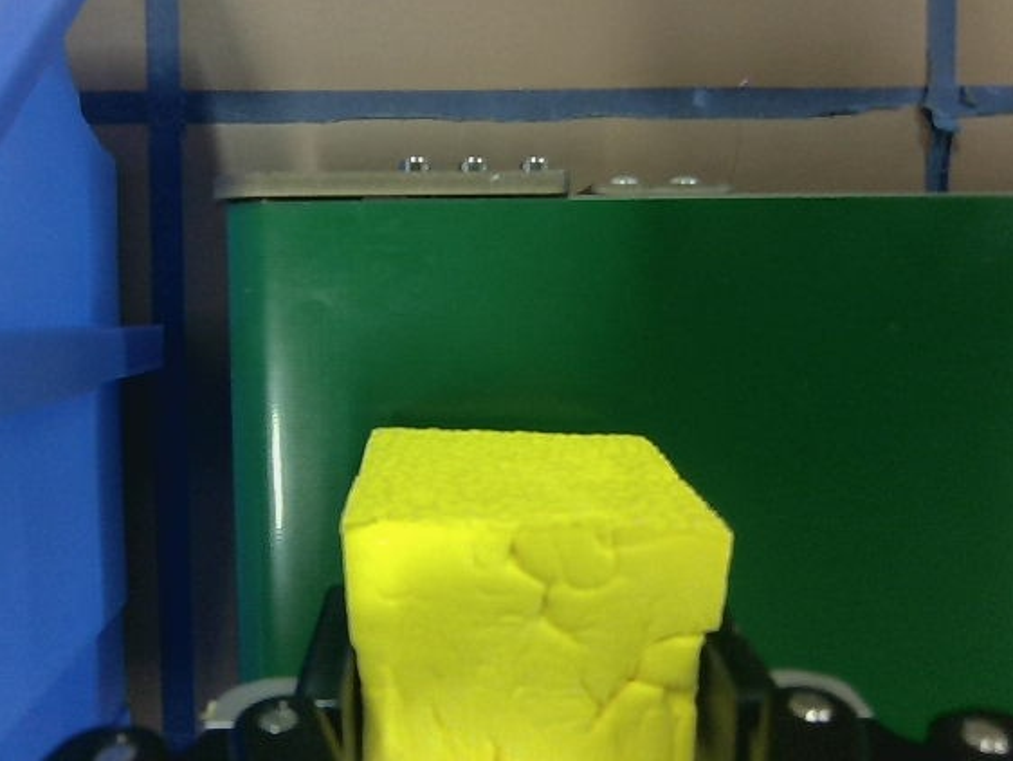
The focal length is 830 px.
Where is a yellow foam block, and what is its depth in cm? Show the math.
Location: (538, 576)
Edges: (348, 595), (723, 595)
Apparent size = 723 − 348 = 375 px
True size ≈ 5.7 cm
Depth = focal length × true size ÷ apparent size = 830 × 5.7 ÷ 375 = 12.6 cm
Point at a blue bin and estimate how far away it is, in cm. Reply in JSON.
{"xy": [0, 345], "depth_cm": 17.2}
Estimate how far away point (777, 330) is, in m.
0.19
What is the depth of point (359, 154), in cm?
25.3
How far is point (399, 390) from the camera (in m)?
0.19
